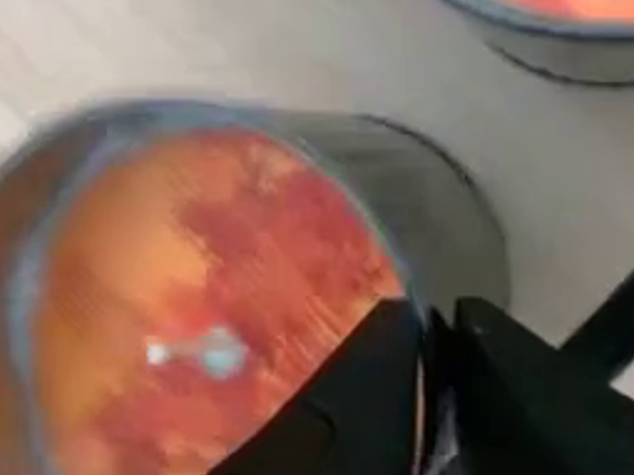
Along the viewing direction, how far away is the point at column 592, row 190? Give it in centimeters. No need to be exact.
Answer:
around 17 centimeters
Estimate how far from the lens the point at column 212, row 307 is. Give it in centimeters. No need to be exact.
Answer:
around 12 centimeters
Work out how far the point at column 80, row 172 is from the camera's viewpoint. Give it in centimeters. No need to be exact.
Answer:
around 12 centimeters
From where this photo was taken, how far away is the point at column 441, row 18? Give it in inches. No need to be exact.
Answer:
around 7 inches
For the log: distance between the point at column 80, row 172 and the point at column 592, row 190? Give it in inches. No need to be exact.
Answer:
around 4 inches
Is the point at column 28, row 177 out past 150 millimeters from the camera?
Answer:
no
